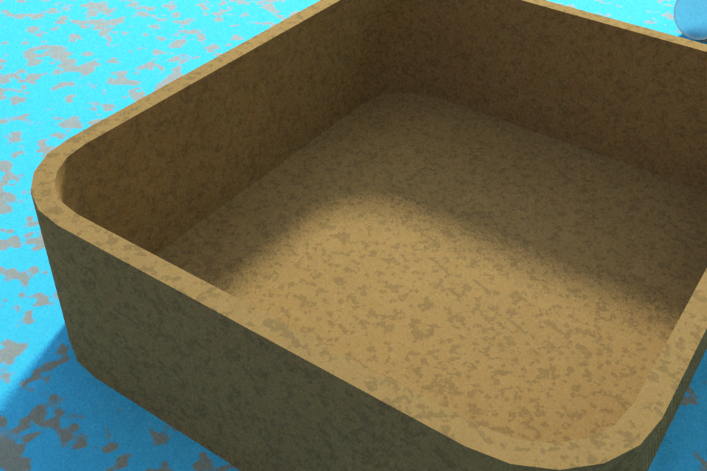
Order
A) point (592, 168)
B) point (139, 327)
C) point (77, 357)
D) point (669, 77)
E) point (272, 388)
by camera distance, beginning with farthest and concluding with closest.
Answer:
point (592, 168) > point (669, 77) > point (77, 357) > point (139, 327) > point (272, 388)

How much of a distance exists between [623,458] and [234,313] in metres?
0.105

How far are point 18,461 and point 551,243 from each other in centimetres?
22.3

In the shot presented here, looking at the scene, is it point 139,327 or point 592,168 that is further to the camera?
point 592,168

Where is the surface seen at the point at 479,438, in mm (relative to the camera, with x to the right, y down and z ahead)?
(29, 48, 197)

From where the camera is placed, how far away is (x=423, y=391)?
0.960 ft

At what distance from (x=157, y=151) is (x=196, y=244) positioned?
0.154ft

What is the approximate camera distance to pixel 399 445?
21.0 cm

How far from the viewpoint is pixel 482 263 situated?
34.7cm

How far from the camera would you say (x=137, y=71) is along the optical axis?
0.472 meters

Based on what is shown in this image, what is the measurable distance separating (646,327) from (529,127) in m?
0.143

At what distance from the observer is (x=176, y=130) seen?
326 mm

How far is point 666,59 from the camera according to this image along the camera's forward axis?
0.370m

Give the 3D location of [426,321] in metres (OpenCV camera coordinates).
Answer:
(0.028, 0.033, 0.319)

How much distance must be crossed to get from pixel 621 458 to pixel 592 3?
0.435m

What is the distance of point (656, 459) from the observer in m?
0.277

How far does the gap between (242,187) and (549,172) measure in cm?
14.5

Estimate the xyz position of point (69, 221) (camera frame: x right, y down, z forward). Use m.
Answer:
(-0.087, -0.004, 0.255)

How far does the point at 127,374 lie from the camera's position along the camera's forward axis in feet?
0.920

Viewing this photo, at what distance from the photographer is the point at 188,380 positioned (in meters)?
0.257

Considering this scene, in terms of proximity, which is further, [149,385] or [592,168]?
[592,168]

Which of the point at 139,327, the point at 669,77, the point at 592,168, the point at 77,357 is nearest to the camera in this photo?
the point at 139,327
